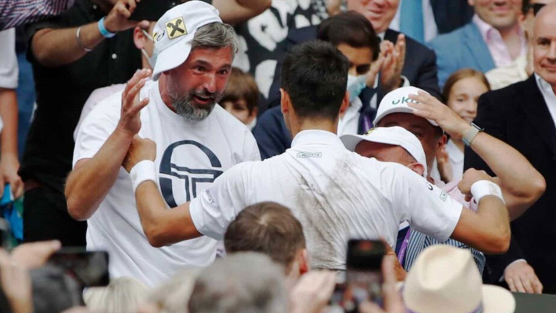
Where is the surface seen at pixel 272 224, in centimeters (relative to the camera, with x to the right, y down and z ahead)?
(-2, 21, 713)

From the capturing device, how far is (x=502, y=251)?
8.62 meters

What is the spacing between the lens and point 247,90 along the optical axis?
13312 millimetres

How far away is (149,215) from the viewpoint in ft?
28.3

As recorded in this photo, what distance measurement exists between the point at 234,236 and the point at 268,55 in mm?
6745

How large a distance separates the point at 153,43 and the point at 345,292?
424cm

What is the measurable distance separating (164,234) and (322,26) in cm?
434

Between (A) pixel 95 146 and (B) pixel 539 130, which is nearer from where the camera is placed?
(A) pixel 95 146

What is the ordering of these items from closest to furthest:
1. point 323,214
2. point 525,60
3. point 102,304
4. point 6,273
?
point 6,273 → point 102,304 → point 323,214 → point 525,60

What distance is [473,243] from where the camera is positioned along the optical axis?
8.63m

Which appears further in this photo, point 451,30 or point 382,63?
point 451,30

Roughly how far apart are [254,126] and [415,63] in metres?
1.18

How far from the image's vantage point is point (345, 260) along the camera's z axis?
832 cm

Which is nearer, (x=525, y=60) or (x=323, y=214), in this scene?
(x=323, y=214)

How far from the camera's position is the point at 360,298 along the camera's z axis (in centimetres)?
664

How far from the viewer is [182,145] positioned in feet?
33.3

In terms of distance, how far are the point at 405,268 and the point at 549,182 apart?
2656 mm

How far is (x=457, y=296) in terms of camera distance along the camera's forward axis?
7153 millimetres

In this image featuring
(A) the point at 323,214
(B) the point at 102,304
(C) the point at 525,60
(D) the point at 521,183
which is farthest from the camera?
(C) the point at 525,60

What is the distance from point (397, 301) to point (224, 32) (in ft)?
13.8

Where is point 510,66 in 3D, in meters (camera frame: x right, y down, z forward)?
(1.53, -0.59, 15.08)

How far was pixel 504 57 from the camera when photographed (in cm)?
1537

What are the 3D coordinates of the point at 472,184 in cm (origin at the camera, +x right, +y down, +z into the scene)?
(79, 11, 930)
